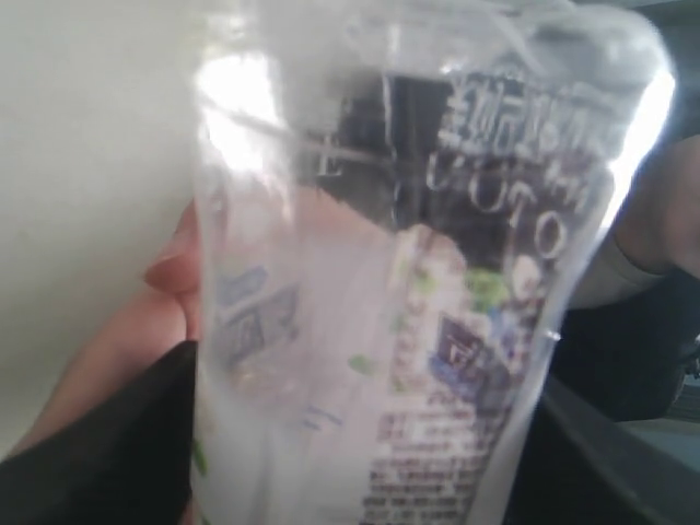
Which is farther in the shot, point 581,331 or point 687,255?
point 581,331

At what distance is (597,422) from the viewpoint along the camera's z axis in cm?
8.6

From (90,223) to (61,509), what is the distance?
19.4cm

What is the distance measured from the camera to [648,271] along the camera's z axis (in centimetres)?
56.8

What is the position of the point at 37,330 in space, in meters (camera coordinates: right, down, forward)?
(-0.121, 0.036, 0.211)

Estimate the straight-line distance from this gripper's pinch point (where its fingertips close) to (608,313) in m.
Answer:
0.56

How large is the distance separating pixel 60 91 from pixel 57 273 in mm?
74

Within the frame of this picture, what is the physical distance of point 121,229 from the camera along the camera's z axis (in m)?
0.25

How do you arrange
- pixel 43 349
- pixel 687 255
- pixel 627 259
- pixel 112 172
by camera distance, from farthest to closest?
pixel 627 259 > pixel 687 255 > pixel 112 172 > pixel 43 349

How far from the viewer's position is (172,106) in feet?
0.91

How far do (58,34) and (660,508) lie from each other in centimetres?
24.9

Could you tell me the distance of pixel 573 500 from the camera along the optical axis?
0.08 m

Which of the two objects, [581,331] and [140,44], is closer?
[140,44]

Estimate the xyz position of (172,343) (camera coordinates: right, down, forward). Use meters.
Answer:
(-0.037, 0.022, 0.115)

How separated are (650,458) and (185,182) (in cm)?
25.3

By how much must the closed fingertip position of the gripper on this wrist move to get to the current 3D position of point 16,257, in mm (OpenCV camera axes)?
(-126, -25, 85)

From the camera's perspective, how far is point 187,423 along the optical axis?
0.10 meters

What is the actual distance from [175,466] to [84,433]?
25 millimetres

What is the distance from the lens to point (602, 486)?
0.232 feet

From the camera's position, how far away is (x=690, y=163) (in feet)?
1.60

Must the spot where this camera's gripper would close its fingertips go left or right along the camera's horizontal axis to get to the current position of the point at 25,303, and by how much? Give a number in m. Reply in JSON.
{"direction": "left", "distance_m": 0.124}

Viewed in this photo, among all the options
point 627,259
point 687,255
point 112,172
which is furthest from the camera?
point 627,259

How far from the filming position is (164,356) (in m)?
0.10

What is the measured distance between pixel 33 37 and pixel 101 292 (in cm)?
10.6

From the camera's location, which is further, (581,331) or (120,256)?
(581,331)

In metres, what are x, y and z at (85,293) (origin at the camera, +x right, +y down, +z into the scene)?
(-0.111, 0.024, 0.231)

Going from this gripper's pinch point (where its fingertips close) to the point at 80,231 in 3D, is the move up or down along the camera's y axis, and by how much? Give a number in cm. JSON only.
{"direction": "up", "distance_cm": 3.5}
